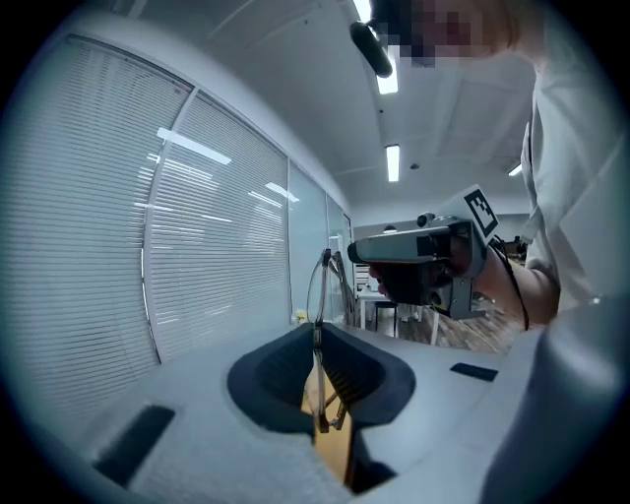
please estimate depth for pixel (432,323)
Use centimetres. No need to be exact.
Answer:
193
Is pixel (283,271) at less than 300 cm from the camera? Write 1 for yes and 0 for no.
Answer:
1
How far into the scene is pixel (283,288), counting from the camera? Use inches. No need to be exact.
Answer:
52
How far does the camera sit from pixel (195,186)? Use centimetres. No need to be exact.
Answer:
66
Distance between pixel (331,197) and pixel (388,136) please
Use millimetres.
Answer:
1707
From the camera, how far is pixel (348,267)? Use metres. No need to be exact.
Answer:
3.58
